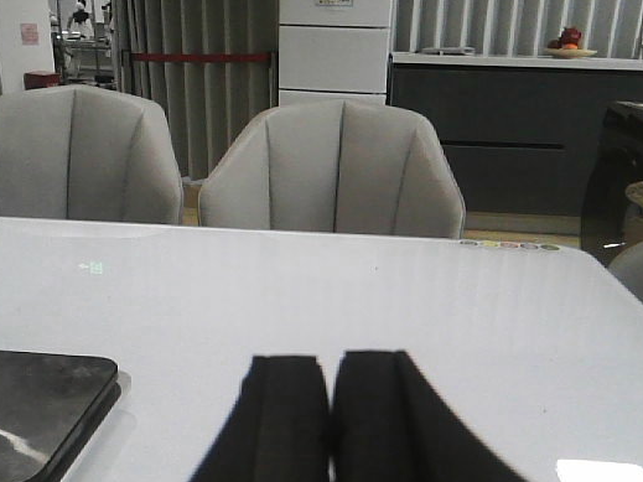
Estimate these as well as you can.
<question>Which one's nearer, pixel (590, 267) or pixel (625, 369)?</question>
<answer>Pixel (625, 369).</answer>
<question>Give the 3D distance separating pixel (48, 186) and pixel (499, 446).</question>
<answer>Around 104.3 cm.</answer>
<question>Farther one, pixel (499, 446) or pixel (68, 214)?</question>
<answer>Pixel (68, 214).</answer>
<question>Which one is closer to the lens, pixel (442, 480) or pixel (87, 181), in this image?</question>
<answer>Pixel (442, 480).</answer>
